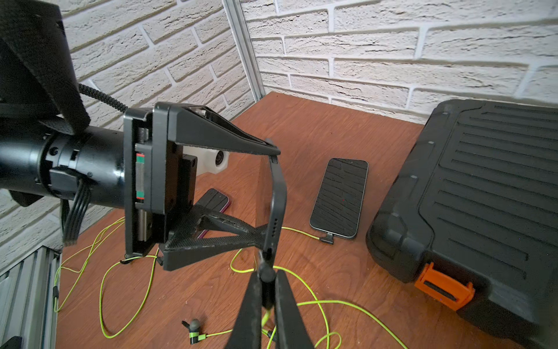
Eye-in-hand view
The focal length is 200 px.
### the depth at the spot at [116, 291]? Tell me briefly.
That's 33.1 cm.

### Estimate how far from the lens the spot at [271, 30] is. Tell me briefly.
Maybe 54.6 cm.

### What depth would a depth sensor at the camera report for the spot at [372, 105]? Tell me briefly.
The camera is 45.2 cm from the spot at [372, 105].

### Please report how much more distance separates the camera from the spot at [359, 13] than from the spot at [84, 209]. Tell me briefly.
Roughly 24.7 cm.

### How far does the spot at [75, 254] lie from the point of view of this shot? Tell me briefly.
Approximately 41.5 cm.

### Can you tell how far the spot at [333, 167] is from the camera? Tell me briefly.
Estimated at 36.7 cm.

